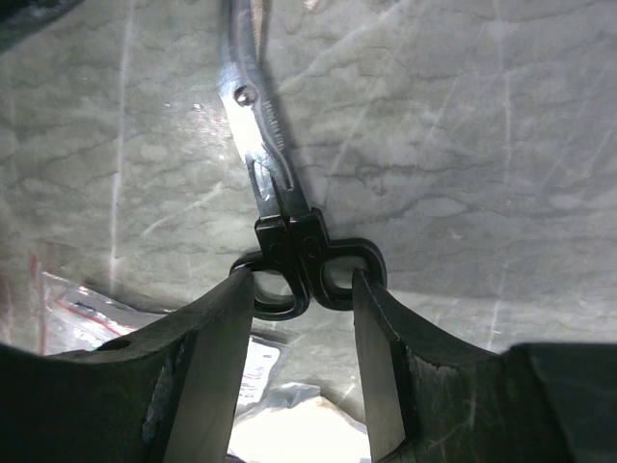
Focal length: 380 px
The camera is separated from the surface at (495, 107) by 112 mm.
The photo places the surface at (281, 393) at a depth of 198 mm.
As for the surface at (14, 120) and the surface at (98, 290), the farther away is the surface at (98, 290).
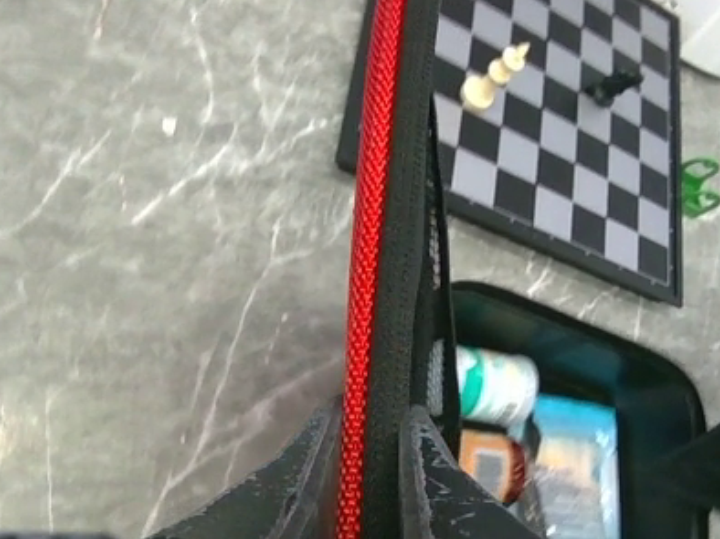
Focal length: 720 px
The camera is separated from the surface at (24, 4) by 436 mm.
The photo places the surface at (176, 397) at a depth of 396 mm.
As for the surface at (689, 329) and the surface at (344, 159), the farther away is the surface at (689, 329).
